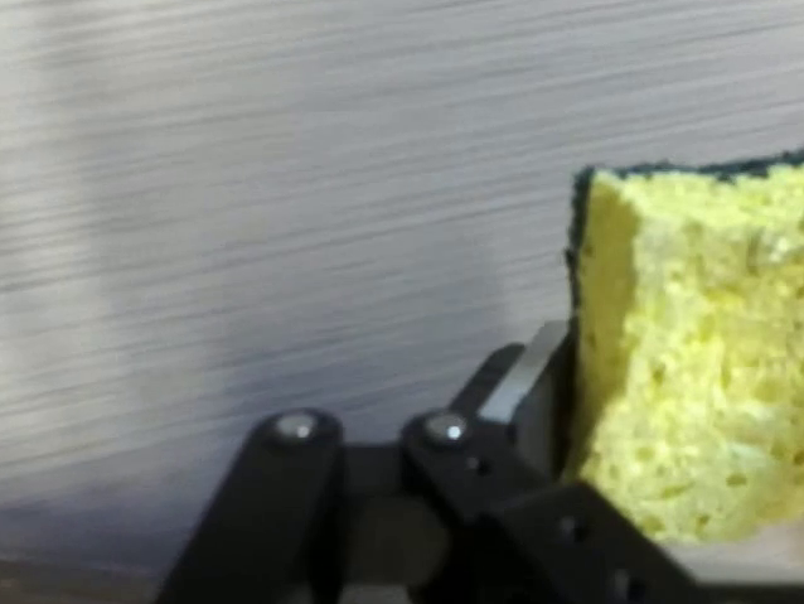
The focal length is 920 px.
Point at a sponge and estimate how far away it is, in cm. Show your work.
Location: (745, 346)
Edge pixels: (740, 539), (747, 169)
Size in the image = sqrt((747 - 740)**2 + (539 - 169)**2) = 370 px
Physical size ~ 6.0 cm
Distance = focal length * physical size / size in the image = 920 * 6.0 / 370 = 14.9 cm
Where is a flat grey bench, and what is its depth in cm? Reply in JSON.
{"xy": [221, 117], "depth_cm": 18.0}
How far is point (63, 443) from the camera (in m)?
0.189
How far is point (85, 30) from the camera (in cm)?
17.0
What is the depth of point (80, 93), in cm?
17.3
